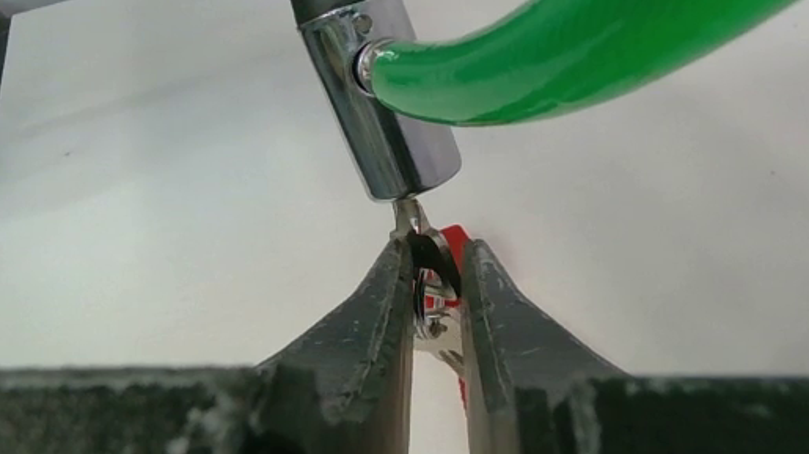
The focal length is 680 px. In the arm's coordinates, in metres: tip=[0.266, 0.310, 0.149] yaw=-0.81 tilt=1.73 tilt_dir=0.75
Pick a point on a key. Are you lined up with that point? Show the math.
Key: at (429, 258)
Spot straight below the gripper: (435, 251)
Gap right in the image ≈ -0.001 m
Gap up in the image ≈ -0.006 m
Image right, in the arm's axes = (cos(yaw), sin(yaw)) = (cos(-0.81), sin(-0.81)) = (0.689, -0.724)
Image up, in the arm's axes = (-sin(yaw), cos(yaw)) = (0.724, 0.689)
Move = gap right * image right + gap up * image up = -0.001 * (0.689, -0.724) + (-0.006) * (0.724, 0.689) = (-0.005, -0.003) m
Goal = tip + move = (0.266, 0.310) + (-0.005, -0.003) = (0.261, 0.307) m
Length of the move = sqrt((-0.005)^2 + (-0.003)^2) = 0.006 m
Lined up (within 0.02 m)? 0.006 < 0.02, so yes
